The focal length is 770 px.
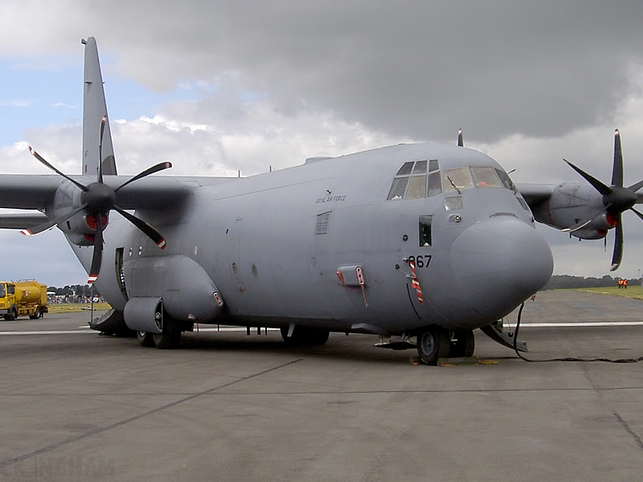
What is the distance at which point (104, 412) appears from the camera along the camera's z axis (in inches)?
373

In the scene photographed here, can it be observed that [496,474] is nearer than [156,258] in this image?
Yes

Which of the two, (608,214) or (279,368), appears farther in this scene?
(608,214)

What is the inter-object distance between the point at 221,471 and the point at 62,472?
130 cm

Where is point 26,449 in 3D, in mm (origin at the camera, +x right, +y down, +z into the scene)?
(-2744, 1944, 7266)

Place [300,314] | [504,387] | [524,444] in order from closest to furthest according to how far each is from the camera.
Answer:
[524,444]
[504,387]
[300,314]

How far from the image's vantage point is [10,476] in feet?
20.4

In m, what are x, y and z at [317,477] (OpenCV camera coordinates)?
(-0.03, 1.84, 6.02)

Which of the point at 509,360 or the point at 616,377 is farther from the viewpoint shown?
the point at 509,360

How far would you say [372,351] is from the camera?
17.9m

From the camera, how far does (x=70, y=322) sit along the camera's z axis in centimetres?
3904

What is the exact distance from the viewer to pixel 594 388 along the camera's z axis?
1047 cm

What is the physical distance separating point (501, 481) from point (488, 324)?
26.6 feet

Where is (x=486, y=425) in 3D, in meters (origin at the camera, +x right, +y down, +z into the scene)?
(1.71, 1.91, 7.98)

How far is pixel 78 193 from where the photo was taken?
18539 mm

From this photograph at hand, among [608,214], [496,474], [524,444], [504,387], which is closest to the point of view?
[496,474]

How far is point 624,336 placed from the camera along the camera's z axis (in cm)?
2041

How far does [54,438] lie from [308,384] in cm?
479

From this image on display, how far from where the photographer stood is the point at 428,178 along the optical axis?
13918 millimetres

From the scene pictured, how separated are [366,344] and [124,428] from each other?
40.8 feet

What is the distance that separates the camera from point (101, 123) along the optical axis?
19738 mm

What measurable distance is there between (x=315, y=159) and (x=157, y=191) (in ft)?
15.0

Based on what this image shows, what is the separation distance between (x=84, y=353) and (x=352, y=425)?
40.2 feet
